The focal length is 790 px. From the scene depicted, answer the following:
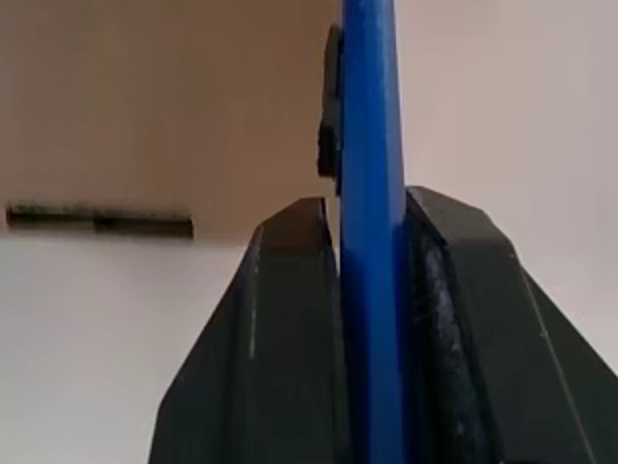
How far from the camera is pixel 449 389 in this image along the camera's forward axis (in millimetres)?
66

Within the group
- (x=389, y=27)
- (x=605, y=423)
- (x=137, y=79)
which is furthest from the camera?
(x=137, y=79)

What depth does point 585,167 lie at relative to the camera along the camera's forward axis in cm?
18.9

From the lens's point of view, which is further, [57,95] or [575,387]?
[57,95]

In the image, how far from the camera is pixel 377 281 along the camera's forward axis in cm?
7.4

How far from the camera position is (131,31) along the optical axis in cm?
14.7

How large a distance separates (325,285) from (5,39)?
10.9 centimetres

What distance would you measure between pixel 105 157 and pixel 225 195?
2.5 centimetres

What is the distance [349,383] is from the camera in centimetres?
6.9

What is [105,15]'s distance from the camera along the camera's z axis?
0.148 m

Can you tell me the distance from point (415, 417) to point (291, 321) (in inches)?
0.54

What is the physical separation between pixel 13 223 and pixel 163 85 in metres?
0.039

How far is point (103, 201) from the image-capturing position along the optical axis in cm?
14.8

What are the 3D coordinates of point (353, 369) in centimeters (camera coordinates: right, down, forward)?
(0.4, 1.2, 7.0)

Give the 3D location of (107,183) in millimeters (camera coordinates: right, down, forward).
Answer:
(-38, -9, 148)

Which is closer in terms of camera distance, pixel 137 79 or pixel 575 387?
pixel 575 387

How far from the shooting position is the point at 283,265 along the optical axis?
2.83 inches

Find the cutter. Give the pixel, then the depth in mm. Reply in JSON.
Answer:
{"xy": [371, 51], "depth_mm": 90}
